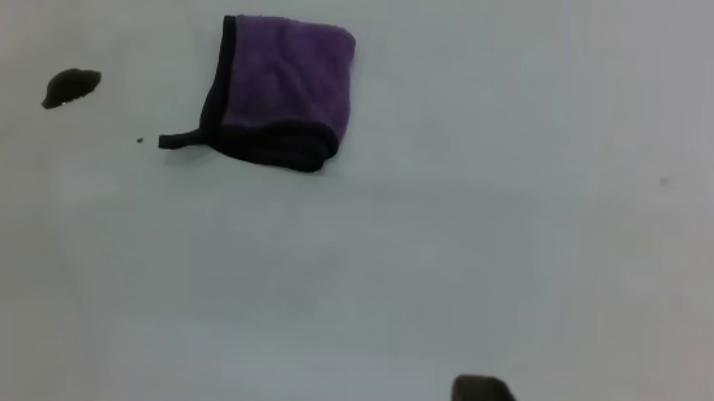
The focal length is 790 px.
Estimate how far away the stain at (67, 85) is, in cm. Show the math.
Real span ≈ 4.4 cm
Edges: (46, 95), (100, 72)
Span in pixels = √((100 − 46)² + (95 − 72)²) = 59 px
Depth = focal length × real span / span in pixels = 790 × 4.4 / 59 = 58.9 cm
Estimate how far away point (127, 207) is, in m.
0.56
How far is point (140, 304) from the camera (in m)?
0.52
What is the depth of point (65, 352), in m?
0.50
